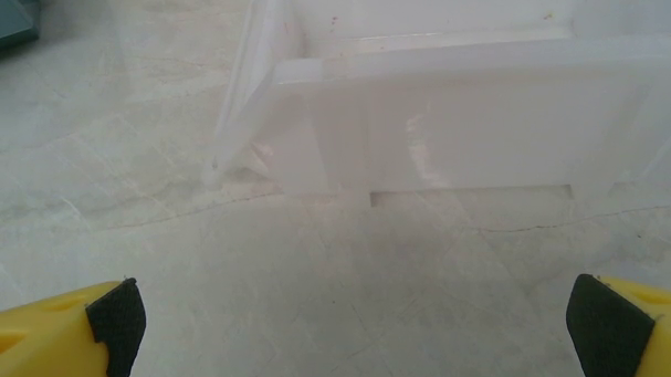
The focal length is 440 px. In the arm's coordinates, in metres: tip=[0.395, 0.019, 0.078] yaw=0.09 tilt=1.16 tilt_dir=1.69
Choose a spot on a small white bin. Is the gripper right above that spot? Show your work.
Small white bin: at (490, 31)
Going straight down, the gripper lands at: (372, 372)
Error right in the image ≈ 0.073 m
Error up in the image ≈ 0.167 m
Image right, in the arm's axes = (cos(yaw), sin(yaw)) = (cos(0.09), sin(0.09)) = (0.996, 0.090)
Image up, in the arm's axes = (-sin(yaw), cos(yaw)) = (-0.090, 0.996)
Move = error right × image right + error up × image up = 0.073 × (0.996, 0.090) + 0.167 × (-0.090, 0.996) = (0.058, 0.173) m
New position = tip + move = (0.395, 0.019) + (0.058, 0.173) = (0.453, 0.192) m
Distance to move = √(0.058² + 0.173²) = 0.182 m
Lined up (within 0.02 m)? 0.182 ≥ 0.02, so no
